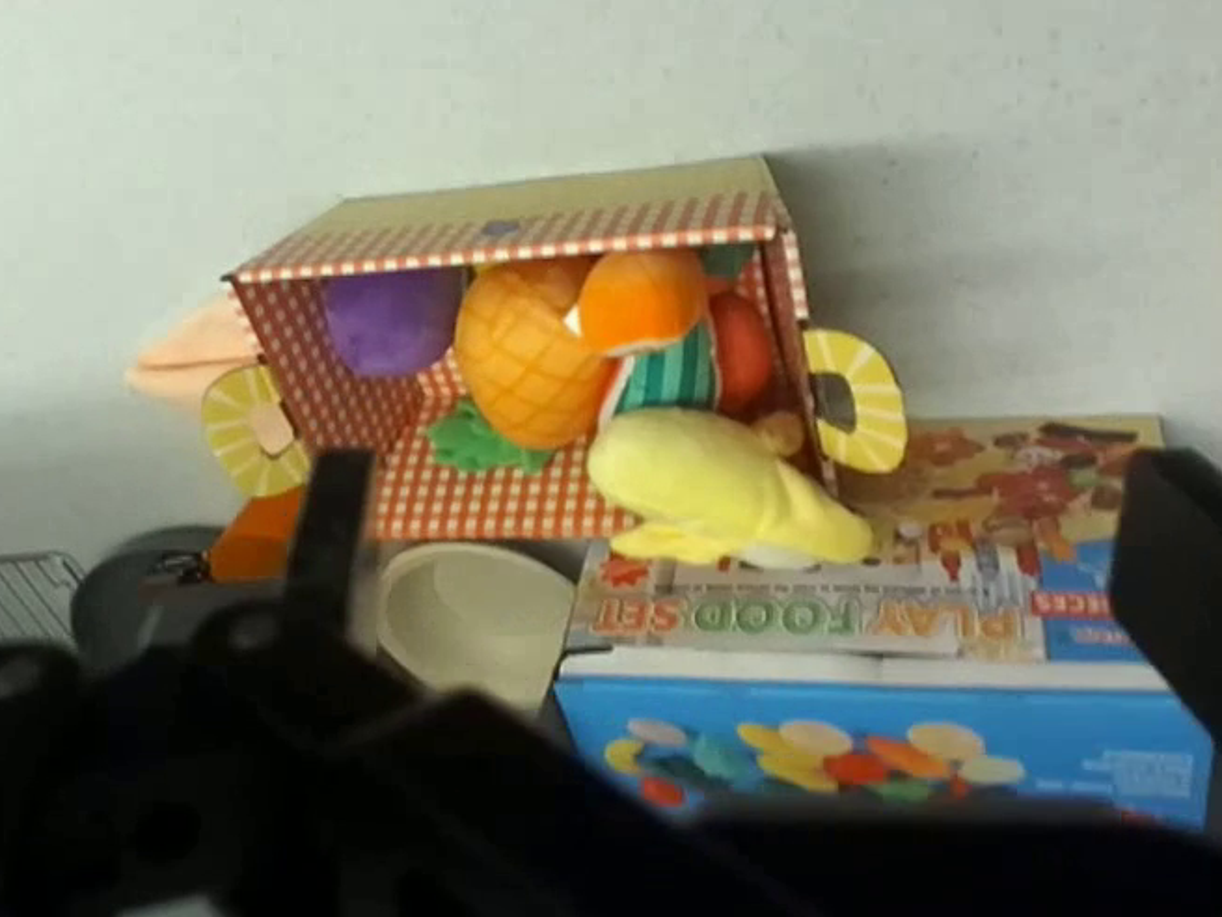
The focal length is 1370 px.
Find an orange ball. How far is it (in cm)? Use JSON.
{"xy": [643, 297], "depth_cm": 59.4}
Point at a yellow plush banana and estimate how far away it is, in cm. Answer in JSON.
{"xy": [718, 487], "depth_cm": 60.4}
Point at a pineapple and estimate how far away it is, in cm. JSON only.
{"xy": [528, 349], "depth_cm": 63.4}
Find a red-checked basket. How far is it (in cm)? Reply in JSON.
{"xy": [503, 218], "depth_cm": 65.2}
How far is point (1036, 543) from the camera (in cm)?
63.7
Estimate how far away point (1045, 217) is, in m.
0.646
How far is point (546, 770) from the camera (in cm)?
9.1
